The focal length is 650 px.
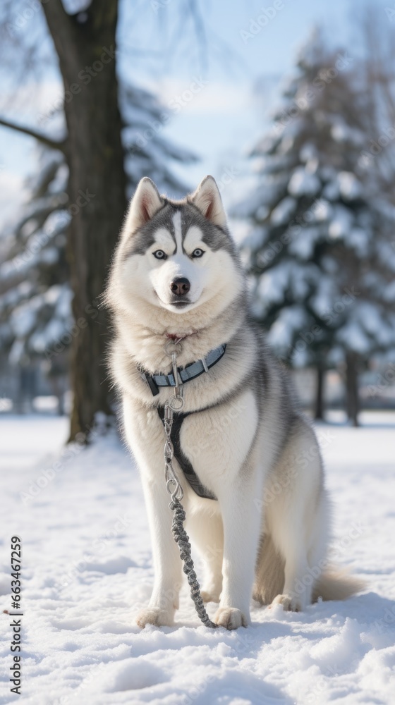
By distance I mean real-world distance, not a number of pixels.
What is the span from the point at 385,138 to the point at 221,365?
56.4 ft

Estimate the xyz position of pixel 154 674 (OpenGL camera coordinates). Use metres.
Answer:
(-0.15, -1.11, -2.25)

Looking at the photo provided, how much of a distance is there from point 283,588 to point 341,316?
14086 mm

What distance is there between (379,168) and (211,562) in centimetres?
1835

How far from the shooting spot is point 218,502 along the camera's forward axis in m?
3.06

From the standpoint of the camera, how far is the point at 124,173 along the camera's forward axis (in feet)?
26.8

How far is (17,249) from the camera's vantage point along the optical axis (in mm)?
20562

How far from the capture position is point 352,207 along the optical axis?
58.1 ft

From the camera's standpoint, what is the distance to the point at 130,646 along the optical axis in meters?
2.52

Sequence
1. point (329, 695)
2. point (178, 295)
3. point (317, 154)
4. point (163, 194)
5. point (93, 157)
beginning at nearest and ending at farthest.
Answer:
point (329, 695), point (178, 295), point (163, 194), point (93, 157), point (317, 154)

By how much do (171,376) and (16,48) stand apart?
27.9ft

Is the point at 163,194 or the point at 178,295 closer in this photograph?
the point at 178,295

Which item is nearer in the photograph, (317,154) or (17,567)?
(17,567)

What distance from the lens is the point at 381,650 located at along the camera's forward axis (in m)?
2.41

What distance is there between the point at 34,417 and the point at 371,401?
52.6ft

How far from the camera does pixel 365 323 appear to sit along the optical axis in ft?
55.0

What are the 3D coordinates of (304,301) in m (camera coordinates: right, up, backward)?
(2.82, 1.35, -17.20)

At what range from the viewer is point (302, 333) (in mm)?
16797

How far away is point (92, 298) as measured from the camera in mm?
7832

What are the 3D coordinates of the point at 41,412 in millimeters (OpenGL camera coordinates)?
(-7097, -2720, -29750)

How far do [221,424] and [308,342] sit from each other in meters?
14.4

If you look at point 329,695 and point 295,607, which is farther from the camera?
point 295,607

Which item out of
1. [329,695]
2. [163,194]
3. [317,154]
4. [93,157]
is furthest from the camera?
[317,154]
